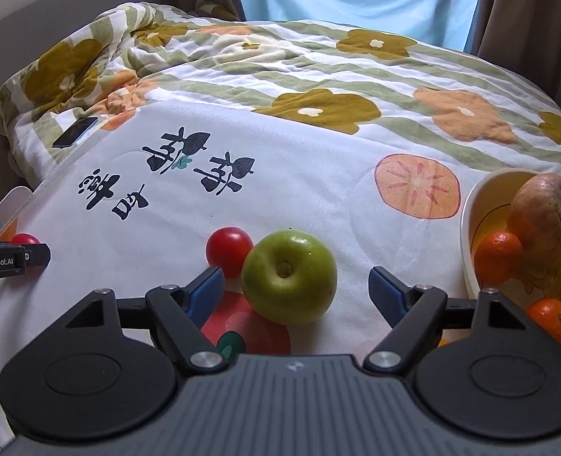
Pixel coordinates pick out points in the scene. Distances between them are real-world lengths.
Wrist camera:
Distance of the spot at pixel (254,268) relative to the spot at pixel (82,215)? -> Approx. 0.190 meters
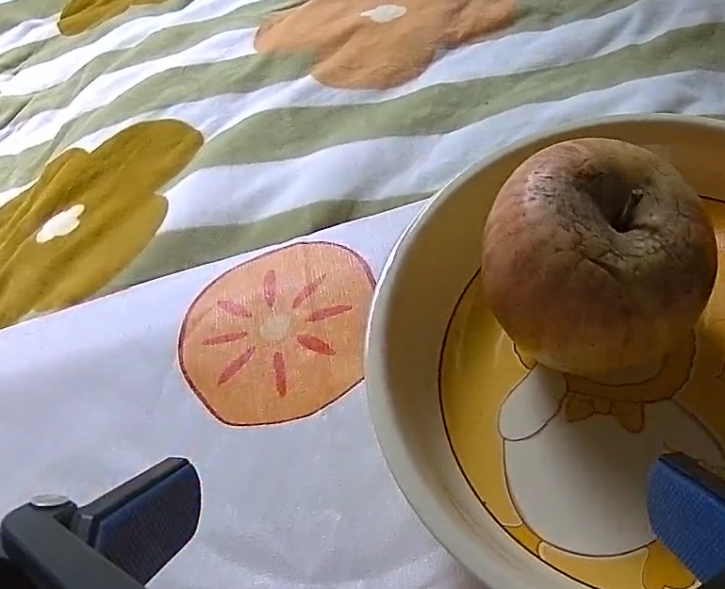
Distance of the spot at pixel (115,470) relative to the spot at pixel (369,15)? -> Approx. 0.632 meters
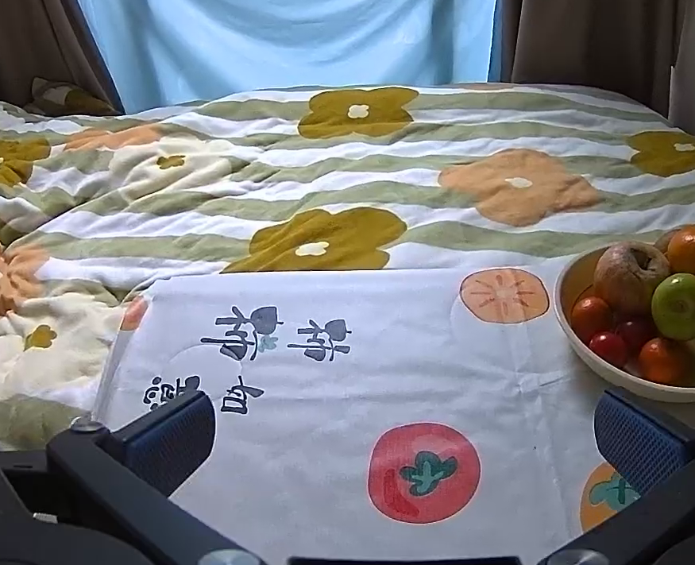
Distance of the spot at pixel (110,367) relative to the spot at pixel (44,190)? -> Approx. 0.827 meters
